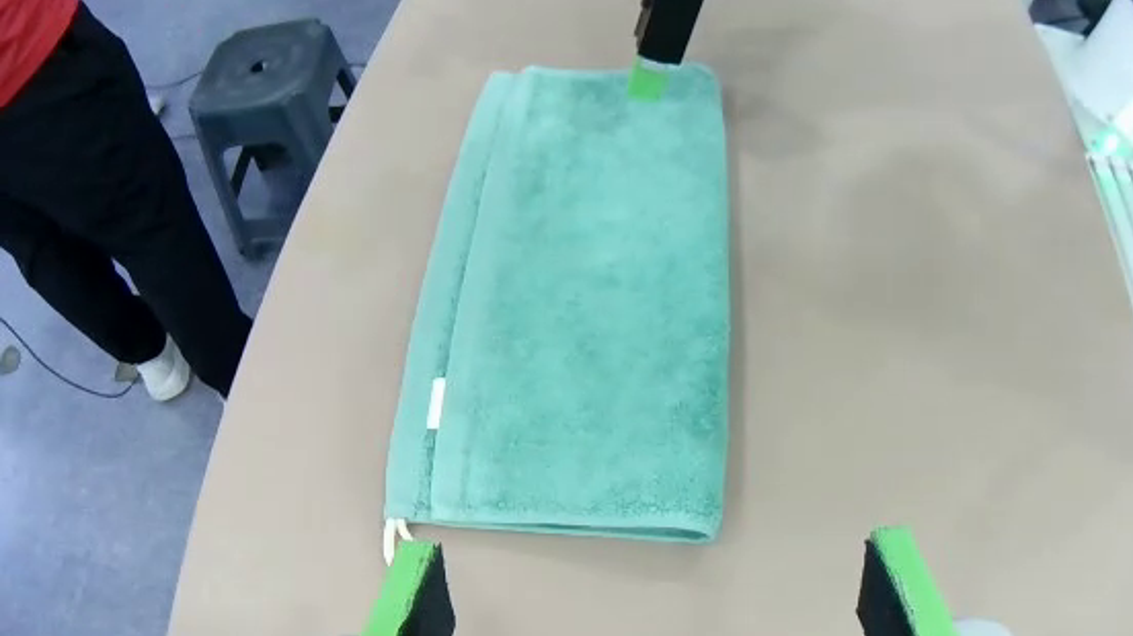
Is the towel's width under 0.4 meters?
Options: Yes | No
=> Yes
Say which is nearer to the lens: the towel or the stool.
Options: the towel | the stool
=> the towel
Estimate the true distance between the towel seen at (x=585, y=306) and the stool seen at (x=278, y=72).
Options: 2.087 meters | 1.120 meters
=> 1.120 meters
